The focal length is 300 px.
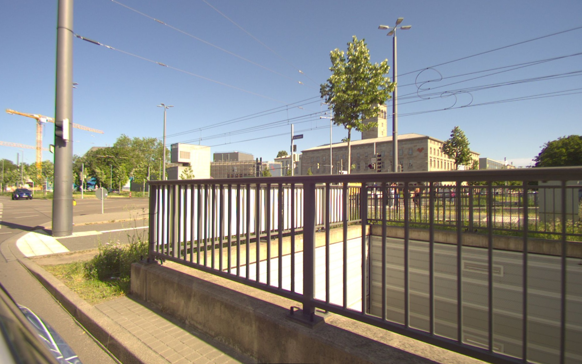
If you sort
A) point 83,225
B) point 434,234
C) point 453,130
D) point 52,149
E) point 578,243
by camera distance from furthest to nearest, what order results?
point 453,130
point 83,225
point 52,149
point 434,234
point 578,243

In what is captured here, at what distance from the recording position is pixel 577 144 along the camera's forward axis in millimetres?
75449

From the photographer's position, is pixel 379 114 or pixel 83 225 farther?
pixel 83 225

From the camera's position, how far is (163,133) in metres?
48.3

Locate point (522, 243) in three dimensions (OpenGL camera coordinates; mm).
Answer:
(4524, -1160, -5803)

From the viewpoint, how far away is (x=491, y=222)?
22.9 feet

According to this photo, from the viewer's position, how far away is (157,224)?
37.2 ft

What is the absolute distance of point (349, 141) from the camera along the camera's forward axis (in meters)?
9.77

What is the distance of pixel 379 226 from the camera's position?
25.2ft

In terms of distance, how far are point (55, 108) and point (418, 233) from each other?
10272 millimetres

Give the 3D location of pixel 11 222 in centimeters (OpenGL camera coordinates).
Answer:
(-1208, -177, -1326)

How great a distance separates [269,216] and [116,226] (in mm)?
7976

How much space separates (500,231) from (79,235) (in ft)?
36.7

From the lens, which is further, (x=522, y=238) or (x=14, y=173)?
(x=14, y=173)

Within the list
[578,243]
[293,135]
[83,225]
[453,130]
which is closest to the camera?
[578,243]

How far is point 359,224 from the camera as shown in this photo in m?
7.58

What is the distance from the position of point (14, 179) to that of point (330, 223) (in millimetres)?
88374

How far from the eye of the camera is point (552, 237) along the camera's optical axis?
251 inches

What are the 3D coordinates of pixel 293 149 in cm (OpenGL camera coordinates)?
(37, 163, -1592)

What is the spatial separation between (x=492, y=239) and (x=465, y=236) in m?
0.48

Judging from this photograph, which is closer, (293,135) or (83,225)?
(83,225)

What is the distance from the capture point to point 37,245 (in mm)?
7278

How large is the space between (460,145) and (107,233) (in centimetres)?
2169
